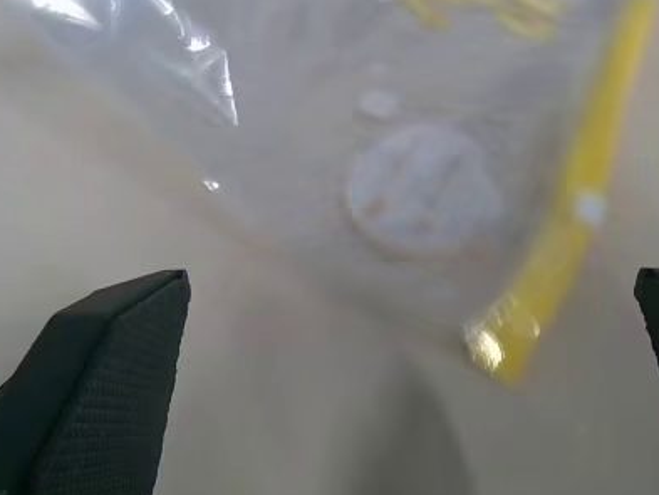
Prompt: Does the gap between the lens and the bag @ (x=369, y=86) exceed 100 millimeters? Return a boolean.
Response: True

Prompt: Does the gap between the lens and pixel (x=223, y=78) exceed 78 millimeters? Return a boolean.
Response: True

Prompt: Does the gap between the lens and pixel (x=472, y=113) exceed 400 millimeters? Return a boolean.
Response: False

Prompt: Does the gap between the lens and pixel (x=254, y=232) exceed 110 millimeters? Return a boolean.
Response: True

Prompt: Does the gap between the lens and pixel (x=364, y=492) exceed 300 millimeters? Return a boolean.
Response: False

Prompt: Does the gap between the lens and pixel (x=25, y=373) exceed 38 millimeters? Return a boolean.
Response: True

